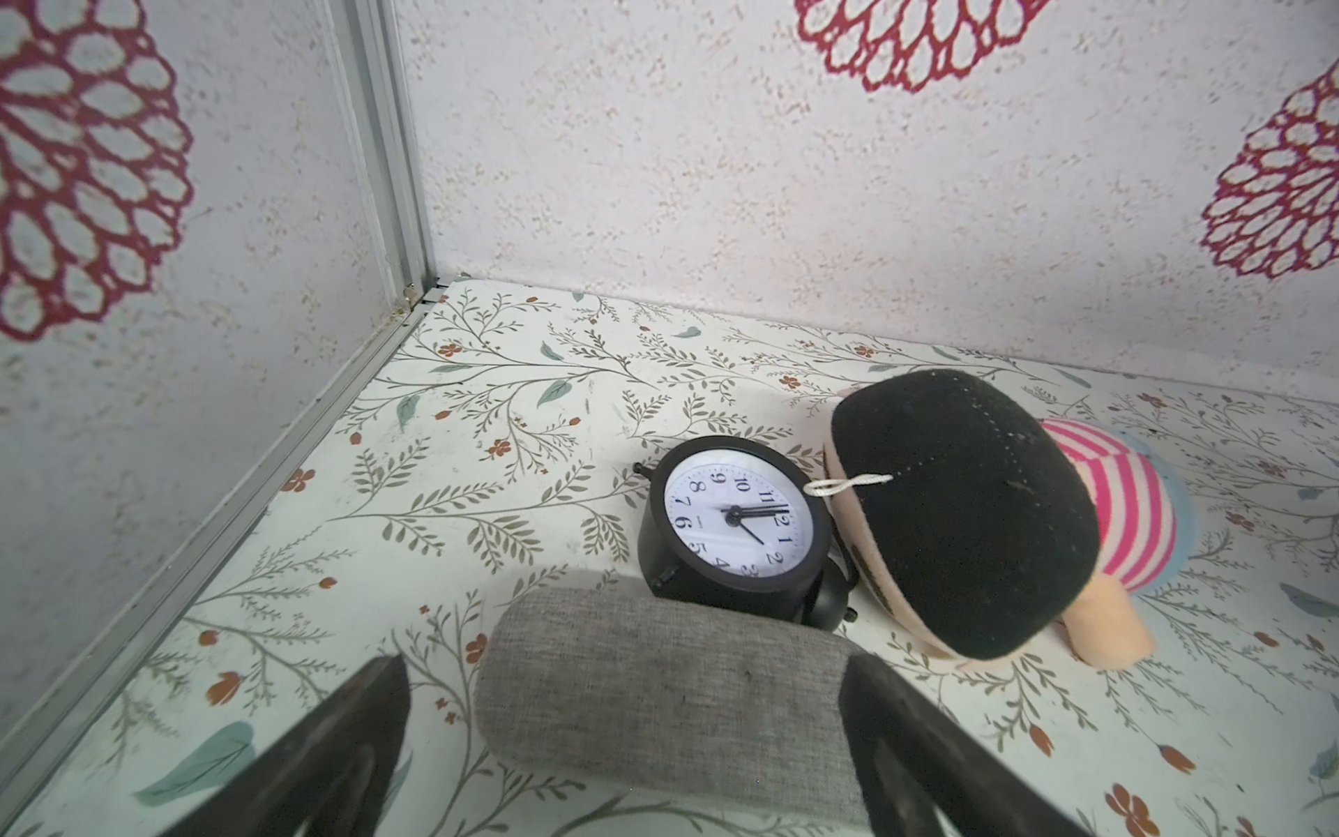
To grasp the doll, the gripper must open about 9.5 cm.
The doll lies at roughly 18.1 cm from the camera.
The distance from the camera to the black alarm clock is 21.6 cm.
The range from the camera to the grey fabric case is 16.5 cm.
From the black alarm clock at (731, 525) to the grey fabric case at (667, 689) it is 7.4 cm.
